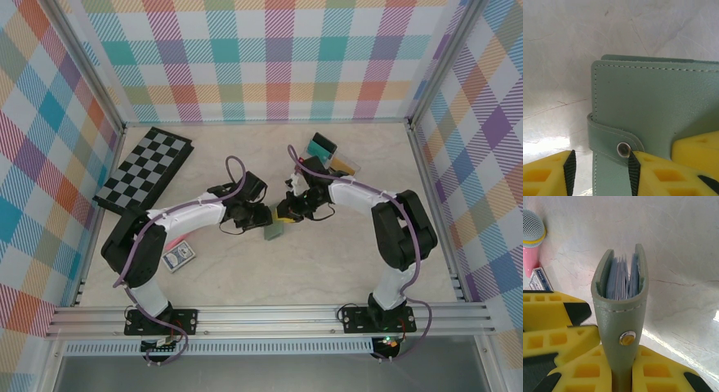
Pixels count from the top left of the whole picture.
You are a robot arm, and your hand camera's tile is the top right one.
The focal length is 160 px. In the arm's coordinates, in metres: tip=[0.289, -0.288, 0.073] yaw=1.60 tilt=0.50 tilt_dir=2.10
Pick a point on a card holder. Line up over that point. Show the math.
Card holder: at (660, 102)
Spot straight below the gripper: (590, 145)
Offset right in the picture: about 0.029 m
Offset up in the picture: about 0.034 m
Picture right, in the arm's axes = (cos(yaw), sin(yaw)) = (cos(1.60), sin(1.60)) = (-0.029, 1.000)
Picture up, in the arm's axes = (-sin(yaw), cos(yaw)) = (-1.000, -0.029)
Move = offset right * picture right + offset up * picture up = 0.029 * (-0.029, 1.000) + 0.034 * (-1.000, -0.029) = (-0.035, 0.028) m
New position = tip + move = (0.289, -0.288) + (-0.035, 0.028) = (0.254, -0.260) m
Length of the move = sqrt((-0.035)^2 + 0.028^2) = 0.045 m
Lined up before the move (within 0.02 m)? 0.045 >= 0.02, so no
